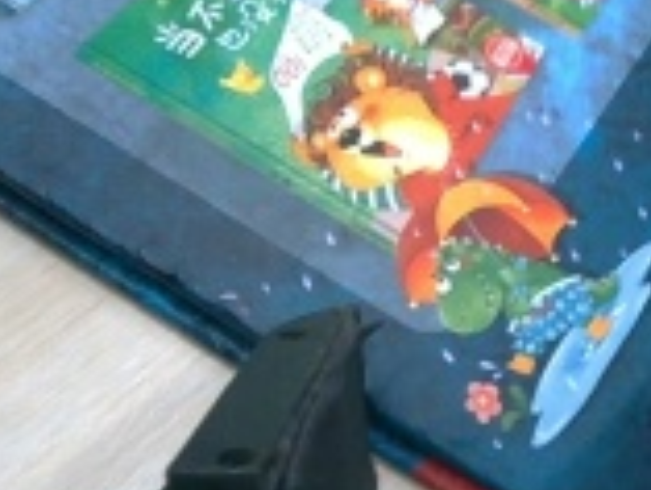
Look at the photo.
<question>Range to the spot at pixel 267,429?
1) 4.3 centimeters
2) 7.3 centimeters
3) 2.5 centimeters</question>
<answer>2) 7.3 centimeters</answer>
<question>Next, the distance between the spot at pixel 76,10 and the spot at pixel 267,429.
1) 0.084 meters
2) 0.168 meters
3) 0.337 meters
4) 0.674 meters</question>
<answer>1) 0.084 meters</answer>
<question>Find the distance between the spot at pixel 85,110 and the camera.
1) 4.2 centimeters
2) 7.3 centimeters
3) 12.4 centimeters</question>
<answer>3) 12.4 centimeters</answer>
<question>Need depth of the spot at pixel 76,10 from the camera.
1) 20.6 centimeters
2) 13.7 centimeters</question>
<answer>2) 13.7 centimeters</answer>
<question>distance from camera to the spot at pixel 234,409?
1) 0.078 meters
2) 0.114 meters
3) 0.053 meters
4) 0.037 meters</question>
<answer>1) 0.078 meters</answer>
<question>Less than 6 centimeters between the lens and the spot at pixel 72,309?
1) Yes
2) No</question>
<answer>2) No</answer>
